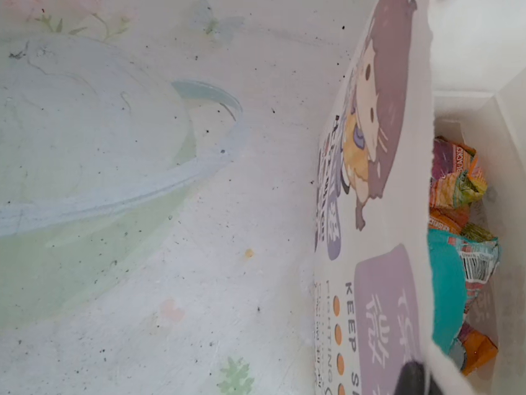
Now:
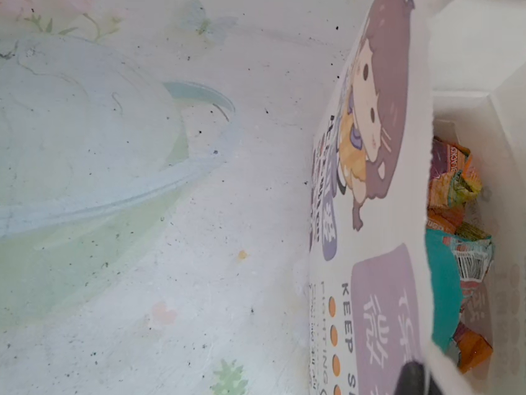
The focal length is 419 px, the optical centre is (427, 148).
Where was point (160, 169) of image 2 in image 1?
[168, 168]
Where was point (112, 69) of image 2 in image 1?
[121, 69]
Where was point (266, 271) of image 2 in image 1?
[272, 269]
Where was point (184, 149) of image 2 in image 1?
[192, 148]
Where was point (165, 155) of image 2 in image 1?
[173, 154]
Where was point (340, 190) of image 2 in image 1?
[344, 190]
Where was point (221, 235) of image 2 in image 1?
[228, 234]
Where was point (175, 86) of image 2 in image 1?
[182, 85]
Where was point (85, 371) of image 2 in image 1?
[95, 368]
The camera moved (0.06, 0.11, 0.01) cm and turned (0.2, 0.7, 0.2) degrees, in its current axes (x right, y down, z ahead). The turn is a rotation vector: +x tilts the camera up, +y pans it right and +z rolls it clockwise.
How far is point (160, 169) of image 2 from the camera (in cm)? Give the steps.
Same point in image 1: (168, 168)
Lens distortion: small
With the camera's turn undone = (168, 168) rotated by (-0.2, -0.7, -0.2) degrees = (161, 171)
Disparity in y = 171 - 169 = 2 px, too small to triangulate
Estimated depth ≈ 31.4 cm
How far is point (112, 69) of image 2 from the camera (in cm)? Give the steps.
Same point in image 1: (121, 69)
Lens distortion: small, but non-square pixels can throw off triangulation
Estimated depth ≈ 32.4 cm
